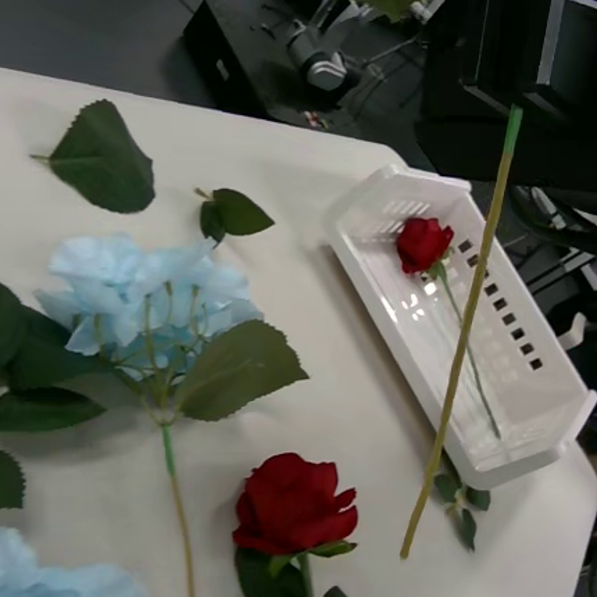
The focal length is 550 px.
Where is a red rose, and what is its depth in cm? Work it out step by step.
Position in the image: (425, 243)
Endpoints: (404, 271), (436, 218)
Size in pixels = √((436 - 404)² + (271 - 218)²) = 62 px
Actual size ≈ 8.6 cm
Depth = focal length × actual size / size in pixels = 550 × 8.6 / 62 = 76.3 cm
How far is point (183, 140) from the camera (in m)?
0.560
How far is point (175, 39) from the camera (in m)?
2.178
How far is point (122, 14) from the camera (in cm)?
200.1
